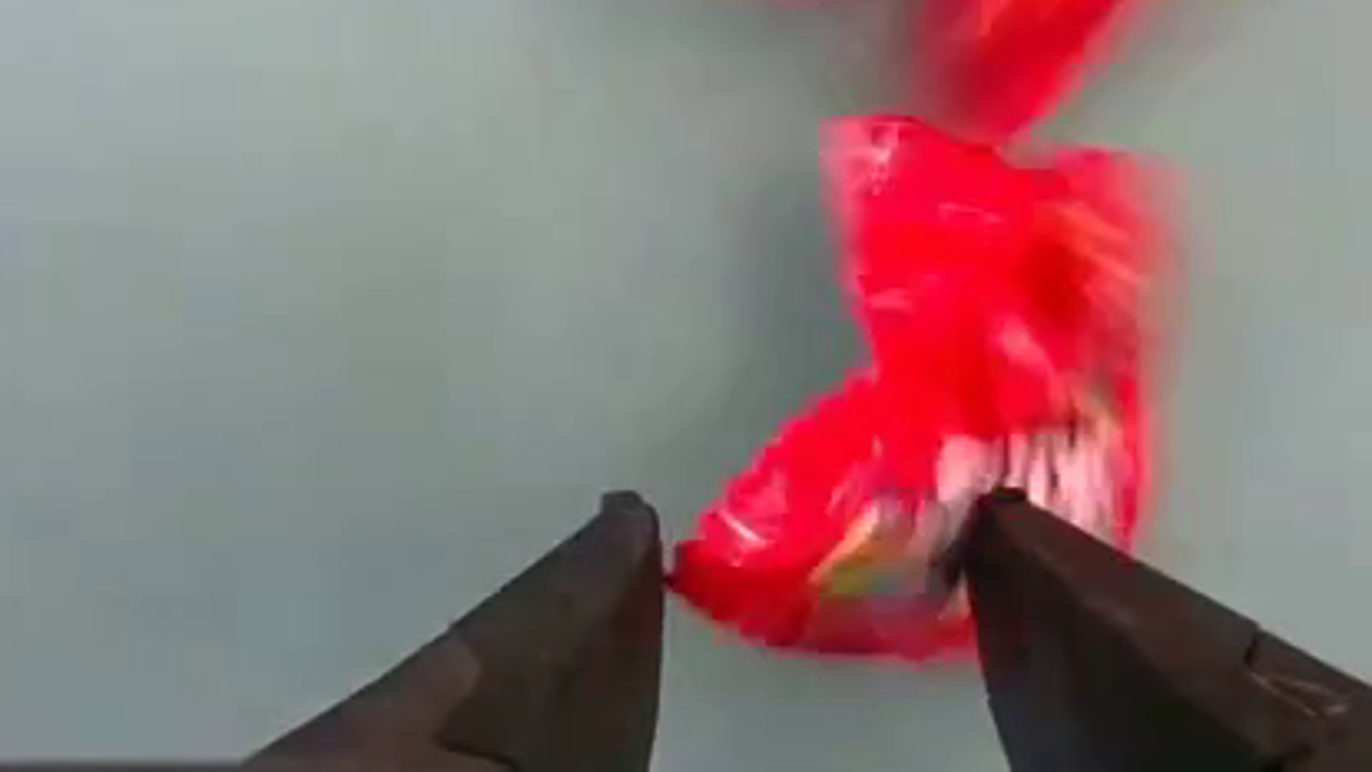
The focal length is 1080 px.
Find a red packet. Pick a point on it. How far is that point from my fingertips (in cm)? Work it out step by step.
Where the fingertips would meet: at (821, 540), depth ≈ 11.0 cm
Red packet: at (962, 392), depth ≈ 10.5 cm
Forward = object depth − fingertip depth = 10.5 − 11.0 = -0.5 cm
Right of the fingertips ≈ 1.3 cm
Down from the fingertips ≈ -1.5 cm
Total distance = √(forward² + right² + down²) = √((-0.5)² + 1.3² + (-1.5)²) = 2.0 cm
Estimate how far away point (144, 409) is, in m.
0.116
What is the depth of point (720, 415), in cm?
13.6
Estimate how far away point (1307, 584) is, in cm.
16.5
